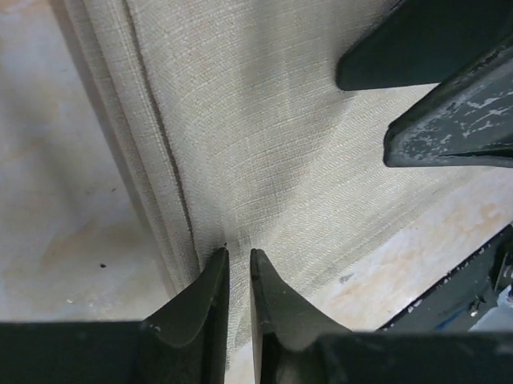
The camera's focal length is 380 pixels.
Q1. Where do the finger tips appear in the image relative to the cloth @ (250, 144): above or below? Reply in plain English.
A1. In the image, the finger tips are below the cloth @ (250, 144).

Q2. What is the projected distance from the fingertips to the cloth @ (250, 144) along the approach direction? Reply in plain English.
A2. Along the gripper's pointing direction, the cloth @ (250, 144) lies ahead of the fingertips by 25 millimeters.

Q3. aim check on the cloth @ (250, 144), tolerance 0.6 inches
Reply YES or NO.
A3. NO

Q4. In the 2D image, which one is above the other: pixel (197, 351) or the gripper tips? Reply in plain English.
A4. The gripper tips appear above pixel (197, 351) in the 2D image.

